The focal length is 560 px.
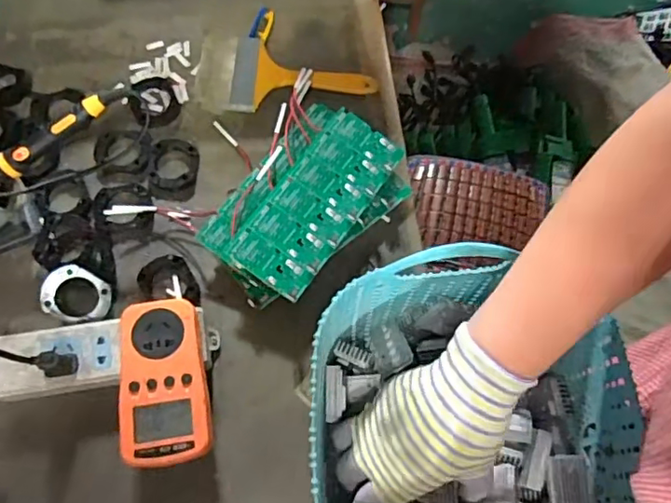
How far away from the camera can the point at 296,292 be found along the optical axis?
514mm

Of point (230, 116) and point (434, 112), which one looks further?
point (434, 112)

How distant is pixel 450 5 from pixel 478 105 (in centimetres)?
52.6

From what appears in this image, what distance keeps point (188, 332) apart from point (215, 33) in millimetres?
367

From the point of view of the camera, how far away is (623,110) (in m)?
1.398

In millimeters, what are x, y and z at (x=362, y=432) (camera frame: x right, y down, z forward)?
(19, 133, 411)

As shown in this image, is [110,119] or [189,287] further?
[110,119]

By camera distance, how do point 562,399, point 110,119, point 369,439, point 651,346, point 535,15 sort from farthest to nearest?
point 535,15 → point 110,119 → point 651,346 → point 562,399 → point 369,439

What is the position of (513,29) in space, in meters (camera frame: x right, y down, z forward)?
(0.544, -0.680, 1.715)

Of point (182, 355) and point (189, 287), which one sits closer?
point (182, 355)

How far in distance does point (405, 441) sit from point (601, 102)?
1.311 meters

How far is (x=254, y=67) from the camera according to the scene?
0.635m

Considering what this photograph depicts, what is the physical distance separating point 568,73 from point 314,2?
993mm

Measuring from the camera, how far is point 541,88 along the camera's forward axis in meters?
1.427

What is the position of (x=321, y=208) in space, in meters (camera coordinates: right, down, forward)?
(-0.013, -0.042, 0.544)

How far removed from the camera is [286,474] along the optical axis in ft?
1.613

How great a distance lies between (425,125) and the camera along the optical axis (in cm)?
150.0

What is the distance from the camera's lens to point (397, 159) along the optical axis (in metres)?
0.574

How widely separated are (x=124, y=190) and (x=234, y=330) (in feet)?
0.619

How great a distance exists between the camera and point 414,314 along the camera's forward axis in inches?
18.73

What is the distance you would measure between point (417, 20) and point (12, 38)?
1.268 meters

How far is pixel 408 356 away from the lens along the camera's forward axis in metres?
0.476

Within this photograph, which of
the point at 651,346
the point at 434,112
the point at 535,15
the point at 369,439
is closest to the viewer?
the point at 369,439
